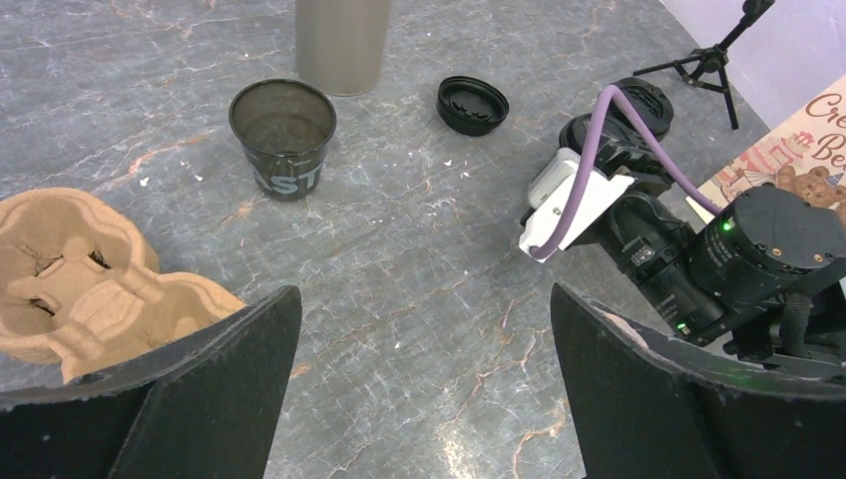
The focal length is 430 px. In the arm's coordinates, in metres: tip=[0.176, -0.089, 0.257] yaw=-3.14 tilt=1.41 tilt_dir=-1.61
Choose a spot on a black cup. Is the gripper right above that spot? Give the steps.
Black cup: at (283, 120)
Where the gripper would land: (357, 410)
Offset right in the image ≈ -0.095 m
Offset up in the image ≈ 0.244 m
Image right, in the arm's axes = (cos(yaw), sin(yaw)) = (cos(-3.14), sin(-3.14)) = (-1.000, -0.002)
Image up, in the arm's axes = (-sin(yaw), cos(yaw)) = (0.002, -1.000)
Move = offset right * image right + offset up * image up = -0.095 * (-1.000, -0.002) + 0.244 * (0.002, -1.000) = (0.095, -0.244) m
New position = tip + move = (0.176, -0.089) + (0.095, -0.244) = (0.271, -0.333) m
Length of the move = sqrt(0.095^2 + (-0.244)^2) = 0.262 m
Lined up (within 0.02 m)? 0.262 >= 0.02, so no
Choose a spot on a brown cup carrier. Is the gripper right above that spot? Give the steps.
Brown cup carrier: at (92, 308)
Where the gripper would land: (357, 410)
Offset right in the image ≈ -0.182 m
Offset up in the image ≈ 0.043 m
Image right, in the arm's axes = (cos(yaw), sin(yaw)) = (cos(-3.14), sin(-3.14)) = (-1.000, -0.002)
Image up, in the arm's axes = (-sin(yaw), cos(yaw)) = (0.002, -1.000)
Move = offset right * image right + offset up * image up = -0.182 * (-1.000, -0.002) + 0.043 * (0.002, -1.000) = (0.182, -0.043) m
New position = tip + move = (0.176, -0.089) + (0.182, -0.043) = (0.358, -0.132) m
Length of the move = sqrt(0.182^2 + (-0.043)^2) = 0.187 m
Lined up (within 0.02 m)? 0.187 >= 0.02, so no
